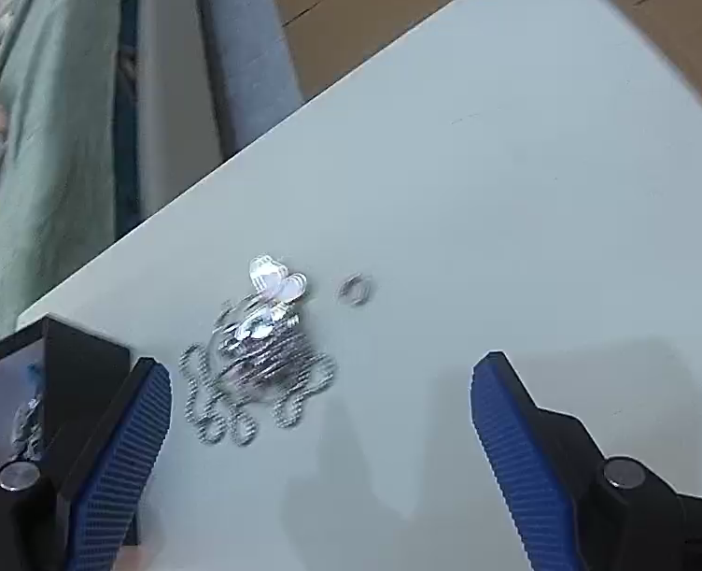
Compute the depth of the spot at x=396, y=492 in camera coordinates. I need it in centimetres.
21.0 cm
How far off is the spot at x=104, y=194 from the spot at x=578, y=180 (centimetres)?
52.5 cm
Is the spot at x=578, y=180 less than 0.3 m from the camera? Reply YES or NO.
YES
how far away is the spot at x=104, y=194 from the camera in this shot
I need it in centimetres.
58.5 cm
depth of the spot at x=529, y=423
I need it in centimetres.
9.7 cm
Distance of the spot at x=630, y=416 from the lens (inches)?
6.8 in
